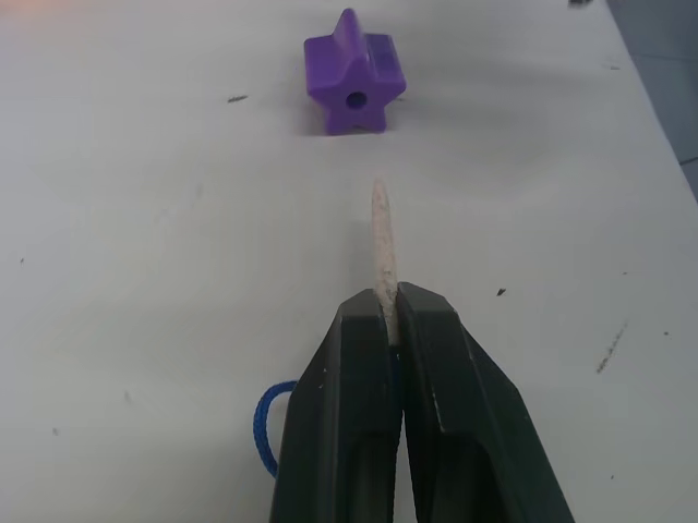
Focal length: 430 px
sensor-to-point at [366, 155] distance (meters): 0.154
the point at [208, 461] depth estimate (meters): 0.100
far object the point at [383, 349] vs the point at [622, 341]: point at [622, 341]
